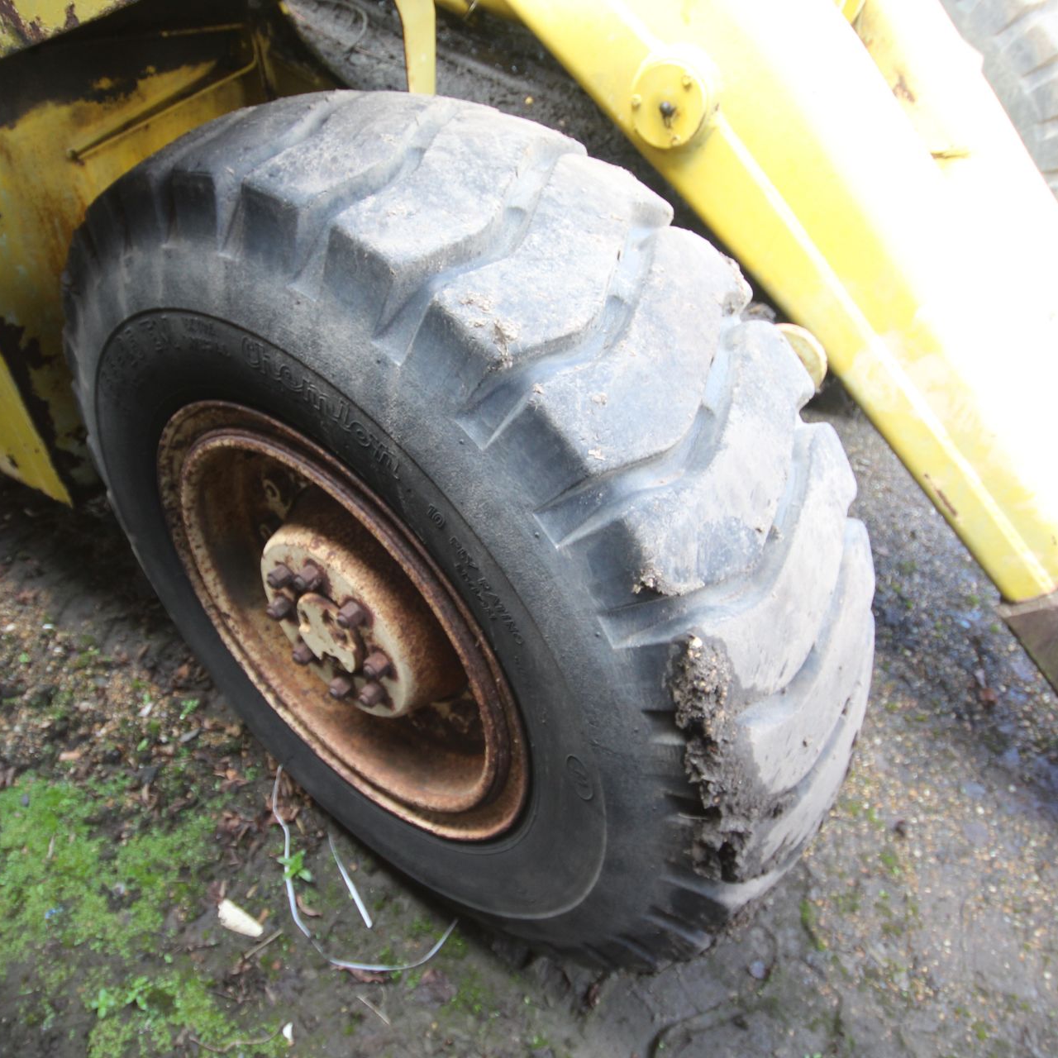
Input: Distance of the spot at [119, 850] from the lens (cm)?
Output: about 177 cm
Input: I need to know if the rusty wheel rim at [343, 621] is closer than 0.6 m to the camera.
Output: no
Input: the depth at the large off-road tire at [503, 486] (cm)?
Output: about 109 cm
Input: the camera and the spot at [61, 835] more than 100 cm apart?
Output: yes
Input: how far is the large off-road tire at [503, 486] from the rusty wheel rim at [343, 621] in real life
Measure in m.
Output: about 0.42 m
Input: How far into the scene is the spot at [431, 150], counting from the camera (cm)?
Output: about 119 cm
